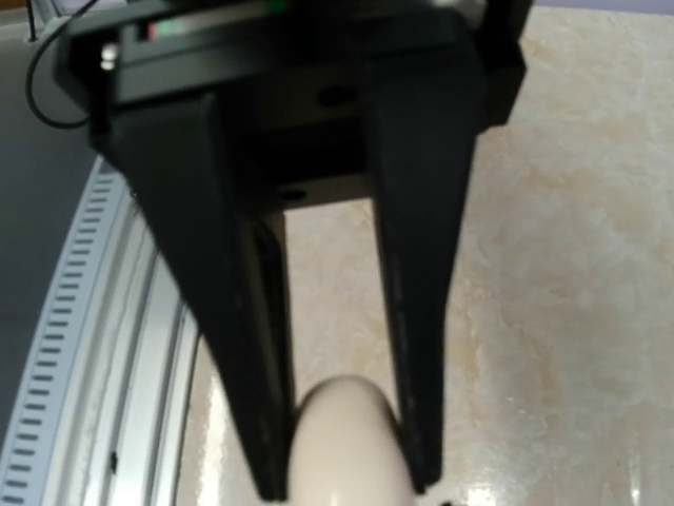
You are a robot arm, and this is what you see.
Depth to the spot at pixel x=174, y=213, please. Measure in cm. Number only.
9.2
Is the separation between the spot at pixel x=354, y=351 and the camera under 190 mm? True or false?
False.
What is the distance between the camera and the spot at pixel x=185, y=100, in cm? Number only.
9.2
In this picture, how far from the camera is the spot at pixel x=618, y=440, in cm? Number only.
30.7
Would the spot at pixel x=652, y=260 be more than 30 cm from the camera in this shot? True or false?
True.
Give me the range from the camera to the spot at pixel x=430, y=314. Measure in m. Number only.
0.092
